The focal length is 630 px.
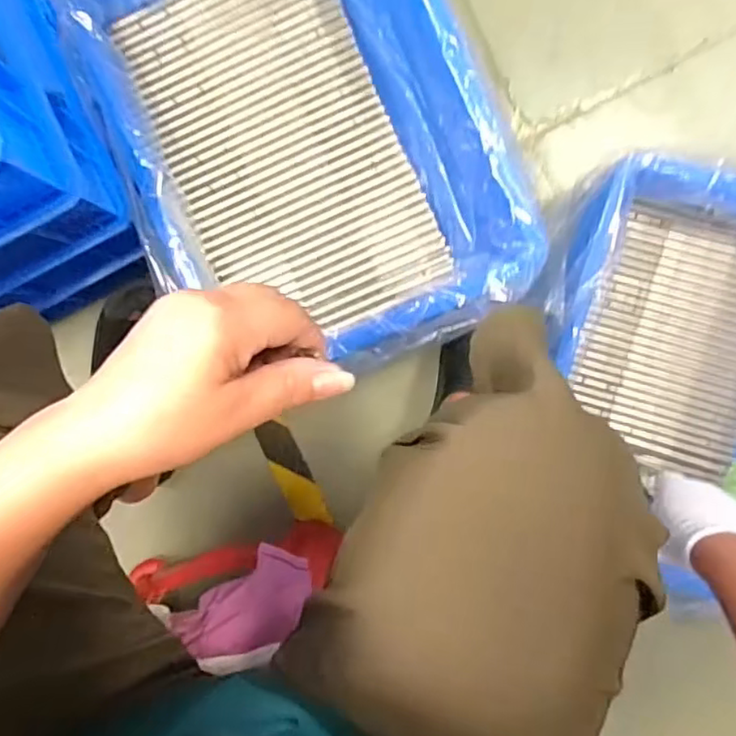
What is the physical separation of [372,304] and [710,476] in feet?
1.436

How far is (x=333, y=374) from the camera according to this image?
0.978 ft

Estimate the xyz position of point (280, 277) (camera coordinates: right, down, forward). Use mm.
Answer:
(-88, -88, 601)

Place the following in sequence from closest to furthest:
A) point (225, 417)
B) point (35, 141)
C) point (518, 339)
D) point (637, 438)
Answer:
point (225, 417)
point (518, 339)
point (35, 141)
point (637, 438)

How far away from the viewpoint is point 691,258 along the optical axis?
733mm

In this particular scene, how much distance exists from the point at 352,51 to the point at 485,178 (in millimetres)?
174

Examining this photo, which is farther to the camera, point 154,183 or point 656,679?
point 656,679

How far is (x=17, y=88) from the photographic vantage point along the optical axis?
1.417 ft

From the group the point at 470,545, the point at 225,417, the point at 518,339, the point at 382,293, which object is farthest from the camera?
the point at 382,293

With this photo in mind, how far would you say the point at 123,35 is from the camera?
58.7 centimetres

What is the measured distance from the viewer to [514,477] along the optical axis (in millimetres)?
307

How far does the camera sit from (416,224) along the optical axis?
612 millimetres

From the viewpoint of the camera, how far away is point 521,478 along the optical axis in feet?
1.003

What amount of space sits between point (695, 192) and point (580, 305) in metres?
0.155

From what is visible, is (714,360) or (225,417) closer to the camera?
(225,417)

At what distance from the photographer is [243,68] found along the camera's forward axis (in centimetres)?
59.3

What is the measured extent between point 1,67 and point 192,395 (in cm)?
33.1

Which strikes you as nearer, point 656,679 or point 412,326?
point 412,326

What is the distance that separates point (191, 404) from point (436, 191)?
0.464 meters

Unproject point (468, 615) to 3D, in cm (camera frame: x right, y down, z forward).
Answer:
(4.6, 11.8, 30.8)

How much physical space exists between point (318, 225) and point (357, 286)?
2.72 inches

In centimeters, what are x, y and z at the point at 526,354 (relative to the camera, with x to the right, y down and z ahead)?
(9.1, -0.8, 38.7)

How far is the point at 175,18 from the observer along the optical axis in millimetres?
591
